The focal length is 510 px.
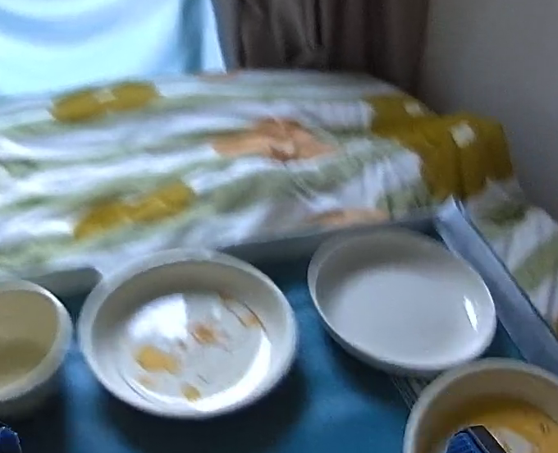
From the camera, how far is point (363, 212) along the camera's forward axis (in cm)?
91.3

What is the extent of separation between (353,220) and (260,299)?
1.572 ft

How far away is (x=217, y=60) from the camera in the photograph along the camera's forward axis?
161.9 cm

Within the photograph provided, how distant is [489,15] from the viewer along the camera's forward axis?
1214 millimetres

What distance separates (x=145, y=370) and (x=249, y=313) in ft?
0.357

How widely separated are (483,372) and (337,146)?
0.796 m

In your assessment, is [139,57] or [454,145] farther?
[139,57]

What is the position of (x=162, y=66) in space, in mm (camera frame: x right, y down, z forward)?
(-364, -521, 1540)

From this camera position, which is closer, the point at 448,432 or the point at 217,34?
the point at 448,432

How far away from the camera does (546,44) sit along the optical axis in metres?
1.049

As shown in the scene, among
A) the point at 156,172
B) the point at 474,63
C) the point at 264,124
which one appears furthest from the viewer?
the point at 474,63

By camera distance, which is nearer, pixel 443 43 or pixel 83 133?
pixel 83 133

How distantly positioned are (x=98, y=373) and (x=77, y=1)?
1328 mm

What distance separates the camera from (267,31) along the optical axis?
57.69 inches

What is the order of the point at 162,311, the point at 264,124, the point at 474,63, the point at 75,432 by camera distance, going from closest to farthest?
1. the point at 75,432
2. the point at 162,311
3. the point at 264,124
4. the point at 474,63

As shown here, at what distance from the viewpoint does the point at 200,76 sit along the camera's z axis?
4.410ft

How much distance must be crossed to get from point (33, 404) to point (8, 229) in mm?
557

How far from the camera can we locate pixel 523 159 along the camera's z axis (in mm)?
1192

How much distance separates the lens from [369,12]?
1476mm

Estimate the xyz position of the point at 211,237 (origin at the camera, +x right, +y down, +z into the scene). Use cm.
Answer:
(-10.4, 1.6, 77.9)

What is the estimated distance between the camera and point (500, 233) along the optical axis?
933mm

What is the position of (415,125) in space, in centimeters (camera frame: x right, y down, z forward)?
(33.2, -24.8, 118.6)

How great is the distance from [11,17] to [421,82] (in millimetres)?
1278
